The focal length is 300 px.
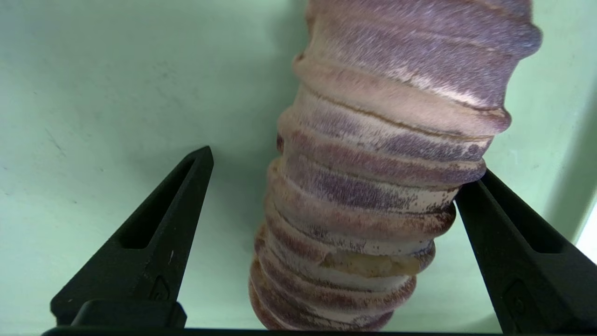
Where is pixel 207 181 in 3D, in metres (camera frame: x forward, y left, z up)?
(0.120, 0.037, -0.005)

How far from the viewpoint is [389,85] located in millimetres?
74

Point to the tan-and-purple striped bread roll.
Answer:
(373,186)

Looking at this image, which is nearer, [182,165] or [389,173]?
[389,173]

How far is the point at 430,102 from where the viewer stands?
0.246 feet

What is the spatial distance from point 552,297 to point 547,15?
0.096 m

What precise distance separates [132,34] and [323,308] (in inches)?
4.65

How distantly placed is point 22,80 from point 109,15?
0.045m

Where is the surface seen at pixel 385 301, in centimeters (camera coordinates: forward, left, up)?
(10.8, -3.0, -4.7)

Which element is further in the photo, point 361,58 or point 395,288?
point 395,288

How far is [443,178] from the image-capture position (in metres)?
0.085

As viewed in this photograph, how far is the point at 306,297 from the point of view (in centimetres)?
10.4

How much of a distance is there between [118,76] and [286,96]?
64 mm

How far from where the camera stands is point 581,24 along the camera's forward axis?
0.105 meters

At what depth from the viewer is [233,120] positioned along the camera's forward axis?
120 mm

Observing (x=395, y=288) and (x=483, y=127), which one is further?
(x=395, y=288)

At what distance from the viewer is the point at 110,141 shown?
12.4cm

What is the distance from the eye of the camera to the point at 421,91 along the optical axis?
2.92 inches
